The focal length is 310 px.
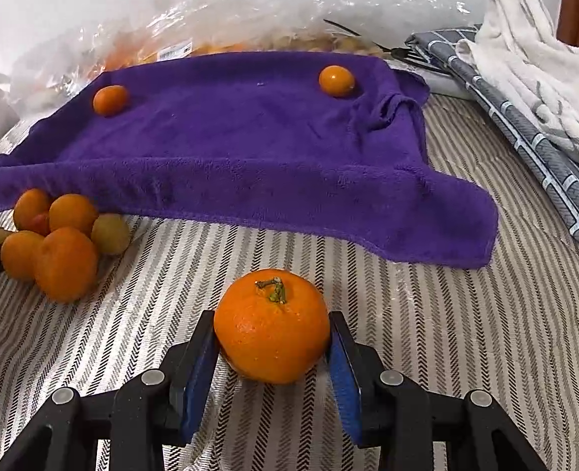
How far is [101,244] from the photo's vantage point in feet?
0.49

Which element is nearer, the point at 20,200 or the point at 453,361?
the point at 453,361

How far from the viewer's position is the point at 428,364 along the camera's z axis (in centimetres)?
11.3

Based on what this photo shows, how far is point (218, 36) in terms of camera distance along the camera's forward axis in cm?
33.0

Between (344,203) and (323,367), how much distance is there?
0.07 m

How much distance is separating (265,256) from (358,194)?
0.06m

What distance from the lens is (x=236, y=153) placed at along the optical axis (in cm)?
20.5

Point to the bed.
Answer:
(541, 375)

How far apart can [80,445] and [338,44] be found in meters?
0.42

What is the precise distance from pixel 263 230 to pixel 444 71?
10.87 inches

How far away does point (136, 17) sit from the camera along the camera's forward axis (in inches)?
14.37

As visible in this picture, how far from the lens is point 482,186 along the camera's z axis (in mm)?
187

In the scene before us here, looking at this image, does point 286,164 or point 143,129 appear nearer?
point 286,164

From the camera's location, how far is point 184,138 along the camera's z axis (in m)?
0.23

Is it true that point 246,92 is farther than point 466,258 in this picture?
Yes

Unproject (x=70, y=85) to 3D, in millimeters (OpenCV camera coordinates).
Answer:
(-310, -217, 319)

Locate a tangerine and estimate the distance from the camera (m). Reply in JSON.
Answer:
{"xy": [272, 325], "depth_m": 0.094}

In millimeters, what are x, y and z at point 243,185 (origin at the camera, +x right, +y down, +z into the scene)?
(-23, -25, 150)

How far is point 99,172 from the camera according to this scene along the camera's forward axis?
0.512 feet
